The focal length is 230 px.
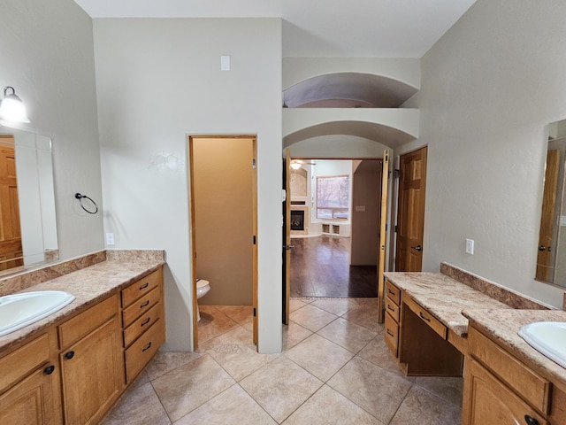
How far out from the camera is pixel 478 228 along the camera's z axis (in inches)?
69.4

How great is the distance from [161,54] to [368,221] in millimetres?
4527

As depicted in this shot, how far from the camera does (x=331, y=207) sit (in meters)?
8.97

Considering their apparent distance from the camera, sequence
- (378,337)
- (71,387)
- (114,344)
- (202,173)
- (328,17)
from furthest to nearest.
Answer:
(202,173) > (378,337) > (328,17) > (114,344) > (71,387)

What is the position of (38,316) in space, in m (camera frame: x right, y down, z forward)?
(-1.18, 0.50, 1.11)

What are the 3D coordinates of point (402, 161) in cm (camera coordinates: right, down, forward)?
(156, -66, 298)

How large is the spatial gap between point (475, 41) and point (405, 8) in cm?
61

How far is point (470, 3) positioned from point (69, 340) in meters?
3.57

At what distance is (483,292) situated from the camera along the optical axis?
1.68m

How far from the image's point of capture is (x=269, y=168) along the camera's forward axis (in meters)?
2.09

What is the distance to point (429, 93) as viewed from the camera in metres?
2.38

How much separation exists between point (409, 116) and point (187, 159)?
2.42 meters

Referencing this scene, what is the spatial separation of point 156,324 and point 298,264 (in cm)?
353

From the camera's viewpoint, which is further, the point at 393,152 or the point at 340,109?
the point at 393,152

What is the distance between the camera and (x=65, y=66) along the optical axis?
180cm

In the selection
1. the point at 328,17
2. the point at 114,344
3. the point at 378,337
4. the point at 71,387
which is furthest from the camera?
the point at 378,337

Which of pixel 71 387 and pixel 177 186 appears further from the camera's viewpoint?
pixel 177 186

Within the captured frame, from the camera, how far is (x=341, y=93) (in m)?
3.29

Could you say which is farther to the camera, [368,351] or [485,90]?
[368,351]

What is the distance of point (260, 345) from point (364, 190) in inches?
162

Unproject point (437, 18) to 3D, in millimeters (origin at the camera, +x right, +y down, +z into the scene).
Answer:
(1328, -1671, 1975)

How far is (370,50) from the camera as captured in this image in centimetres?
246

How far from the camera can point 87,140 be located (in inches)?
78.4
